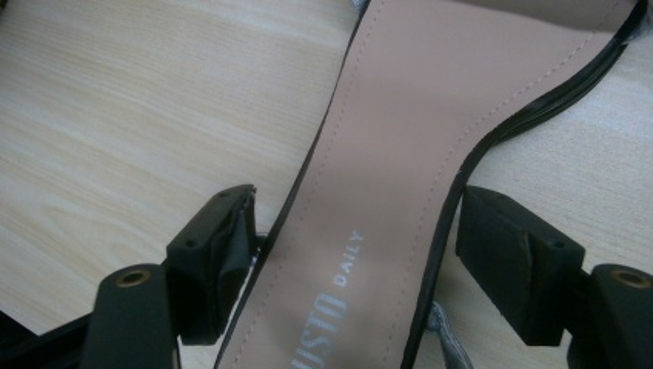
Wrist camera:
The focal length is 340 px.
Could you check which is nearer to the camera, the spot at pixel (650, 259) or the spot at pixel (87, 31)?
the spot at pixel (650, 259)

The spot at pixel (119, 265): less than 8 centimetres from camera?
no

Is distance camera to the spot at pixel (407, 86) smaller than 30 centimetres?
yes

